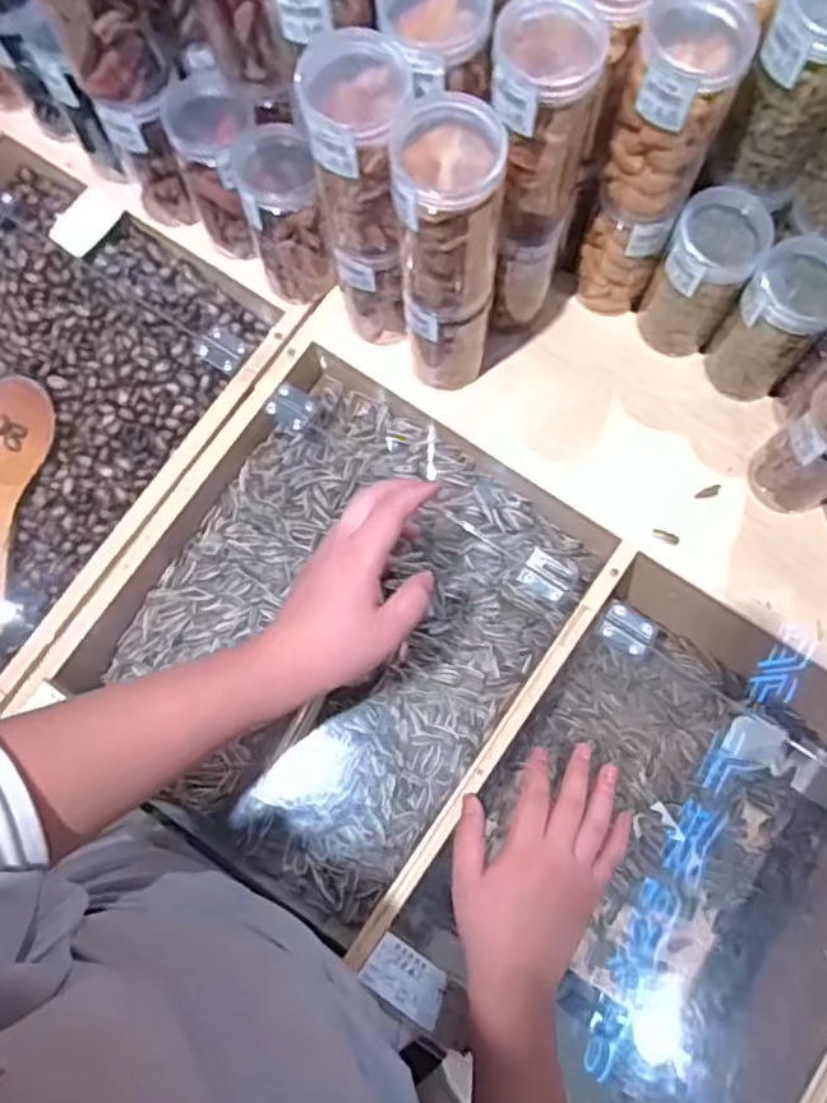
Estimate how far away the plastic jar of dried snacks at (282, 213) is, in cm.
62.2
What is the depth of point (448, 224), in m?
0.508
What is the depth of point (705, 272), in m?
0.575
